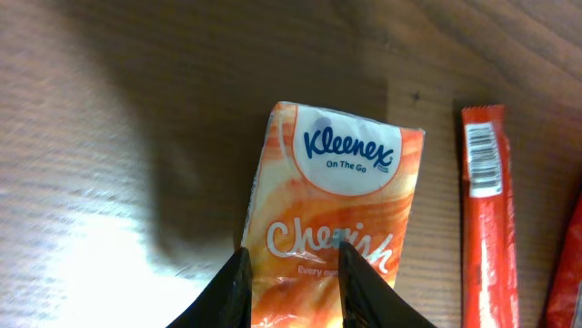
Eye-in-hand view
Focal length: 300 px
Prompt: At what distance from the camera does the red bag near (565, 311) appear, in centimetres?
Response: About 15.8 cm from the camera.

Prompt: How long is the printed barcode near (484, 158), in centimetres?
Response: I'd put the printed barcode near (484, 158) at 3.2 cm.

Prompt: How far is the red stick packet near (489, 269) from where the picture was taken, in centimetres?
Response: 13.6 cm or so.

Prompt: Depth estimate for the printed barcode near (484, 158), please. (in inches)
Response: That's 5.1 in.

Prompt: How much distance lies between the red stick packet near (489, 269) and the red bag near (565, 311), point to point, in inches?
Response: It comes to 2.6 in.

